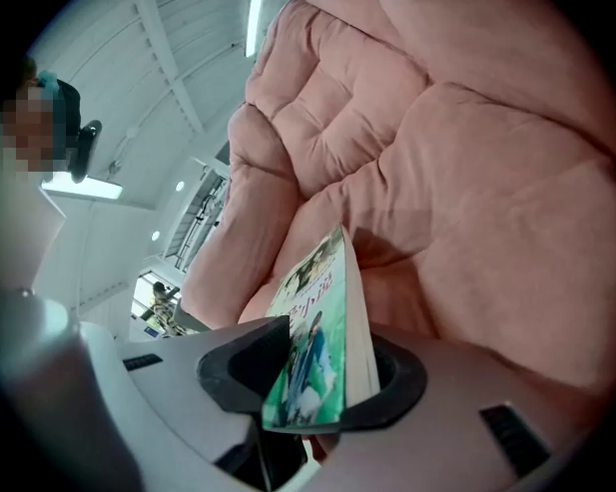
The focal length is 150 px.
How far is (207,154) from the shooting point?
8.156ft

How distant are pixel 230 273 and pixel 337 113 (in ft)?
1.30

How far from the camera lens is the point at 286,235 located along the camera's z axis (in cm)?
32.4

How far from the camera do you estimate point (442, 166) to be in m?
0.10

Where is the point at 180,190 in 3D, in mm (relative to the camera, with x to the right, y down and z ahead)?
(-2879, -1245, 2683)

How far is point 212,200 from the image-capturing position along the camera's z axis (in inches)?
92.53

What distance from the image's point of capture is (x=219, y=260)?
26.3 centimetres

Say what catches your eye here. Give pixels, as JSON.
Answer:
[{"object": "book", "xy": [314, 288]}, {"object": "seat cushion", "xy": [470, 159]}]

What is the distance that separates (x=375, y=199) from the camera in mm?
194

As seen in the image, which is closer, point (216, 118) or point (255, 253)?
point (255, 253)

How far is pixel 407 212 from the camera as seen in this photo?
14.3 centimetres

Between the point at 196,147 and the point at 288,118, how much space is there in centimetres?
359.7

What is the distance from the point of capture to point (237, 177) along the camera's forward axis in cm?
37.9

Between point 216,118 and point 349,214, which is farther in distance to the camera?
point 216,118

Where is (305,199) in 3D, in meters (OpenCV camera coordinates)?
(-0.008, -0.119, 0.372)

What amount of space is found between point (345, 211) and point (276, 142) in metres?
0.32

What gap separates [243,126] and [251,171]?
187 millimetres

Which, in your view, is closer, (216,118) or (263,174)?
(263,174)
